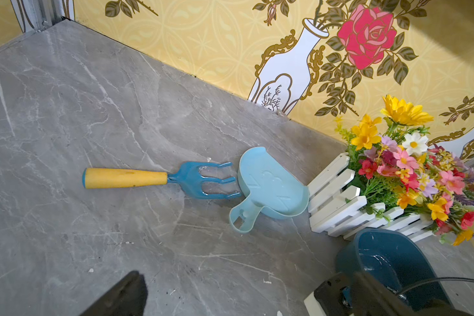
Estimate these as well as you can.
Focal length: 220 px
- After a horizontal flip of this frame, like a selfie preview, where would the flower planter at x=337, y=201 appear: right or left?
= left
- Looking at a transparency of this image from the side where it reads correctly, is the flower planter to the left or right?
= right
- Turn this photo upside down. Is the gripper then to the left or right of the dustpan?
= right
